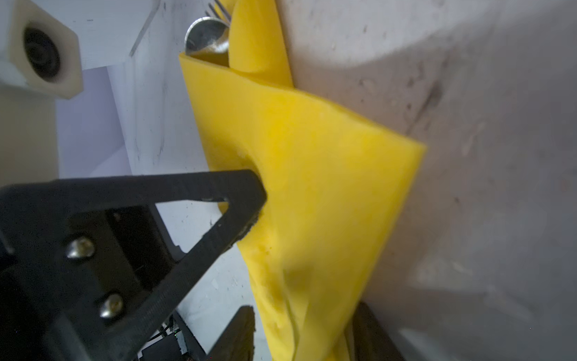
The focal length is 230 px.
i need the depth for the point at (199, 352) 36.6 cm.
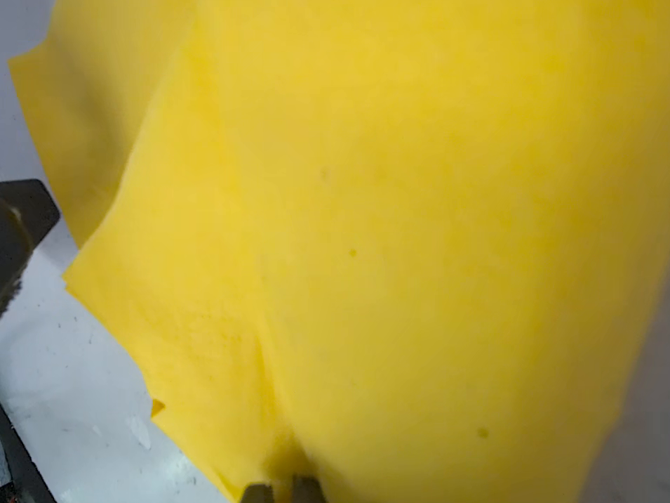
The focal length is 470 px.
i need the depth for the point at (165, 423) 11.3 cm.
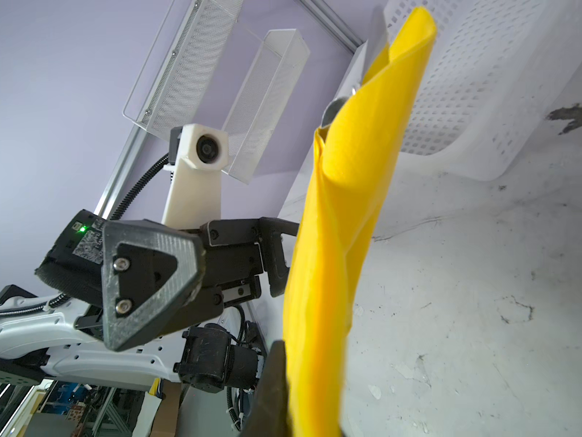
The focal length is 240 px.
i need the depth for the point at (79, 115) 52.8 cm.
